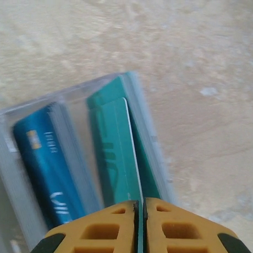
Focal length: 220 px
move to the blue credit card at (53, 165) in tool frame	left by 4.7 cm, up by 0.4 cm and forward by 2.5 cm
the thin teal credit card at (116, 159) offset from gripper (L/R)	left by 1.3 cm
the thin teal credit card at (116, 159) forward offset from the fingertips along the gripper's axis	2.2 cm
